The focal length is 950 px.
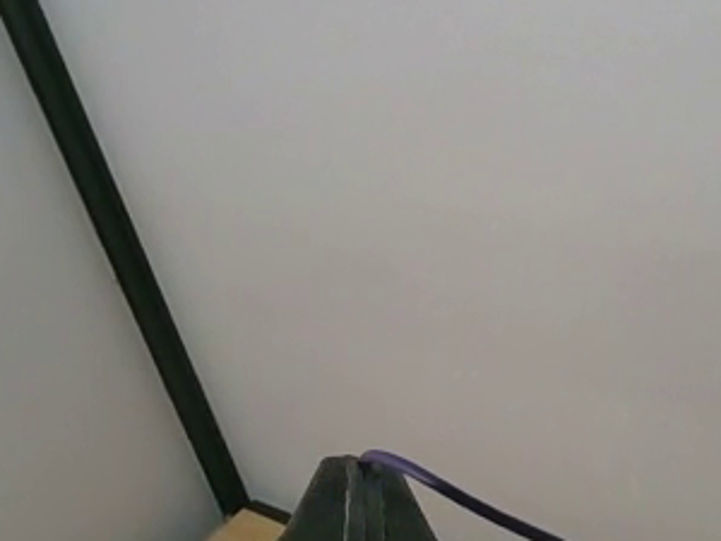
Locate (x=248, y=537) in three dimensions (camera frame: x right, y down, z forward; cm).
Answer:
(-13.1, 31.2, 108.4)

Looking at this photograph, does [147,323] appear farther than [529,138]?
Yes

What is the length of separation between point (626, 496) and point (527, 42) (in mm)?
363

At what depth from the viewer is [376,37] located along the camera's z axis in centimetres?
65.8

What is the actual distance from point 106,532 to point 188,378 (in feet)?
0.636

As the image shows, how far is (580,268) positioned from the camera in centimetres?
64.1

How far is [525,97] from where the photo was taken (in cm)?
60.1

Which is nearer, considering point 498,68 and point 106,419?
point 498,68

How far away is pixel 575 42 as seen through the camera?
0.560 meters

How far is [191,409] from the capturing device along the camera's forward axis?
109.3cm

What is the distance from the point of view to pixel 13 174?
36.33 inches

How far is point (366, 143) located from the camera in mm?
714

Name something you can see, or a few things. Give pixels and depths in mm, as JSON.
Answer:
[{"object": "wall", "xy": [700, 147], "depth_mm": 540}]

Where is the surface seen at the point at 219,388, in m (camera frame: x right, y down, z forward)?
(-0.157, 0.133, 1.056)

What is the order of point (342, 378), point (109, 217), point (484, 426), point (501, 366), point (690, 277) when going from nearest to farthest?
point (690, 277) < point (501, 366) < point (484, 426) < point (342, 378) < point (109, 217)

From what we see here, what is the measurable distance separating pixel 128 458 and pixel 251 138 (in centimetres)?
44.3

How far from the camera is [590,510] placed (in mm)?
761

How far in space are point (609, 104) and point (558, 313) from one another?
17.0 cm
